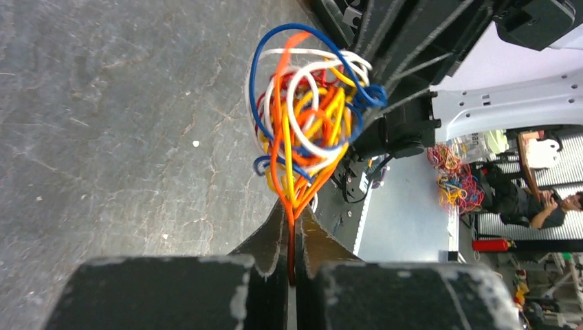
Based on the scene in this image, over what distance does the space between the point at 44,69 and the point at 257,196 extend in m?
0.228

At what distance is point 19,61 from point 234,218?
0.728 ft

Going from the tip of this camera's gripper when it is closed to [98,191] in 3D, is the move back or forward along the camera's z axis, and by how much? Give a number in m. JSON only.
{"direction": "forward", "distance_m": 0.090}

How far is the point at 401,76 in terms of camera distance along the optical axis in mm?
141

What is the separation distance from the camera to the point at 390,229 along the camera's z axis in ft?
1.898

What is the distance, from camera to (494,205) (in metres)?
3.347

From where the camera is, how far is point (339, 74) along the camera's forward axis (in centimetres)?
12.5

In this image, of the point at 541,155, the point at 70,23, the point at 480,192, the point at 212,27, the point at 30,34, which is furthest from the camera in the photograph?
the point at 541,155

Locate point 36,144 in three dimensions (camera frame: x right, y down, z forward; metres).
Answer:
(-0.191, -0.016, 0.216)

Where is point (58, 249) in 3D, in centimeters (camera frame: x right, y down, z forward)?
(-17.3, 6.1, 21.3)

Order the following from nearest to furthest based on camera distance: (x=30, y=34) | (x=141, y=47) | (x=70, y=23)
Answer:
(x=30, y=34) → (x=70, y=23) → (x=141, y=47)

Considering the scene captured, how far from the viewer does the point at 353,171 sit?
0.501 meters

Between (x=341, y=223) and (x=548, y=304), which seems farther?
(x=548, y=304)

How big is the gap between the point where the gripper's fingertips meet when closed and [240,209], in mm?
199

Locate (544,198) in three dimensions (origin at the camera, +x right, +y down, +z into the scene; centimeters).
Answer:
(275.8, 36.8, 324.7)

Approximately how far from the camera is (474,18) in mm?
147

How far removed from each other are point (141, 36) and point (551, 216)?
4204mm

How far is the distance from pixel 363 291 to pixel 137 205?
0.887ft

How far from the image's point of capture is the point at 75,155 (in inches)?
9.14

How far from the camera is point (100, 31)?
0.264m

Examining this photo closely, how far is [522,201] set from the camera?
3.310 meters

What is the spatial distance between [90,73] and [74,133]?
56 mm

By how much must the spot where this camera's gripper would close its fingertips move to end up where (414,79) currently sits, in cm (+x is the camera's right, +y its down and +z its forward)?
(7.1, -7.0, 2.3)

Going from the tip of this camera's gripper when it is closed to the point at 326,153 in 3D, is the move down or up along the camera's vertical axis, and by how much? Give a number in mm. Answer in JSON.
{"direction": "up", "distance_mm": 24}

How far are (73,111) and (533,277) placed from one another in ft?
18.839

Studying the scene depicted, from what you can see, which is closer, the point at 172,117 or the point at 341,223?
the point at 172,117

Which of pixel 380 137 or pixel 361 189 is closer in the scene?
pixel 380 137
